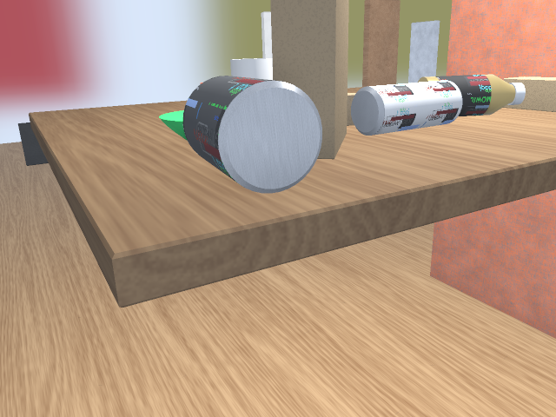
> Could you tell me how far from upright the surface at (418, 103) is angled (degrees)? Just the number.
13
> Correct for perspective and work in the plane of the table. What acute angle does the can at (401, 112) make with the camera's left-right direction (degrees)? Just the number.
32
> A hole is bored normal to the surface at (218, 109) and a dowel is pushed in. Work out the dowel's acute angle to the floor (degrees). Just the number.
33
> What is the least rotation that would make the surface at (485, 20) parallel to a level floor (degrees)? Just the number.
90
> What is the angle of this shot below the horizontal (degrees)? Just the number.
18
